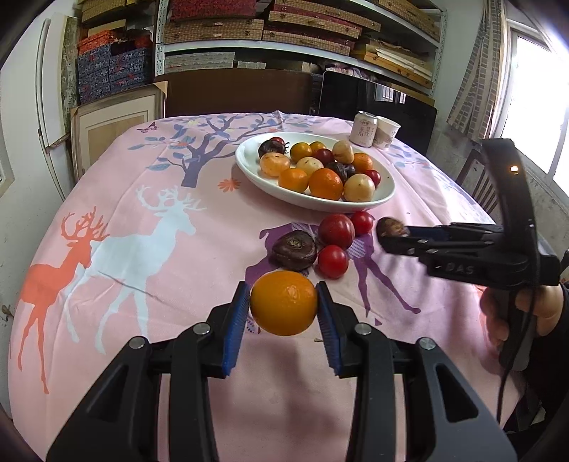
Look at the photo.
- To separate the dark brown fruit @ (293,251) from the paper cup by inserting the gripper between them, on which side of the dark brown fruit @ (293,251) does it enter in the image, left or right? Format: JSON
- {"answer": "right"}
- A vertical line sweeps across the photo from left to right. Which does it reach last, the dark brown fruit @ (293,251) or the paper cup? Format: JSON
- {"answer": "the paper cup"}
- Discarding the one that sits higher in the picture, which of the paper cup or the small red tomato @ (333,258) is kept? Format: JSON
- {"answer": "the small red tomato"}
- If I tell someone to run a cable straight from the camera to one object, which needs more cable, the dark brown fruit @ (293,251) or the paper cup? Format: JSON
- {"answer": "the paper cup"}
